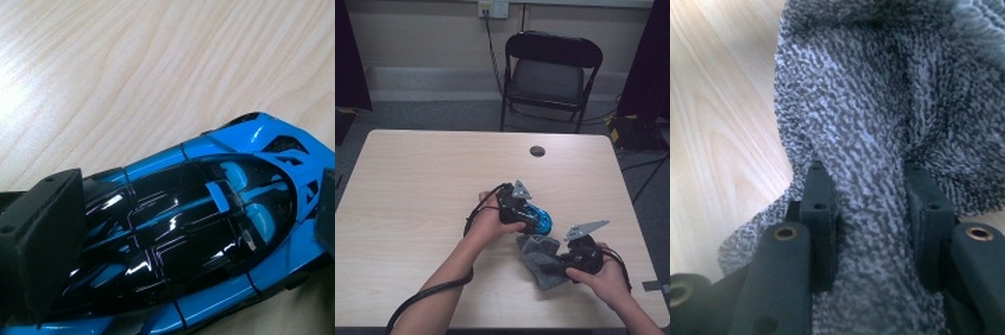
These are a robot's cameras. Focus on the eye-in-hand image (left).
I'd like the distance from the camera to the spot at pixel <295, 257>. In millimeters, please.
90 millimeters

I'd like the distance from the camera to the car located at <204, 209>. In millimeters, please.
92 millimeters

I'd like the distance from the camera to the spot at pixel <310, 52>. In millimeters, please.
184 millimeters

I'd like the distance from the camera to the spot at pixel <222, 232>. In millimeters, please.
89 millimeters

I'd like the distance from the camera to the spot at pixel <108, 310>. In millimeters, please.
81 millimeters

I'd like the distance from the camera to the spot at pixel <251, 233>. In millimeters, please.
90 millimeters

